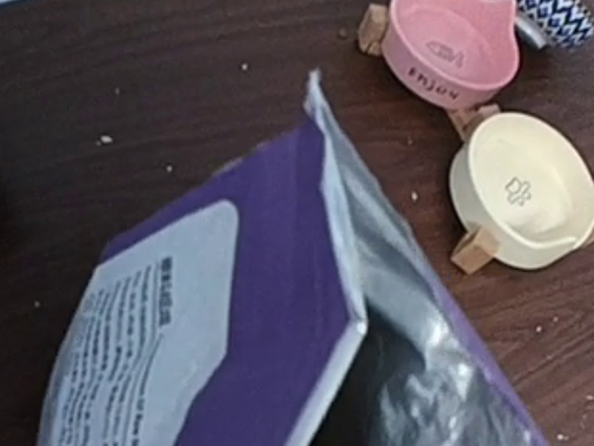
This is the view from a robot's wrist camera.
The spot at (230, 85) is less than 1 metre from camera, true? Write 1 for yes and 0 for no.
1

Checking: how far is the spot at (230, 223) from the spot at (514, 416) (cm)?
8 centimetres

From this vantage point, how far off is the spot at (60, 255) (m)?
0.43 metres

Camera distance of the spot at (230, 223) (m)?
0.16 metres

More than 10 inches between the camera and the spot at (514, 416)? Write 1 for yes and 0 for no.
0

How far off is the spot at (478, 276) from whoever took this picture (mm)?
516 millimetres

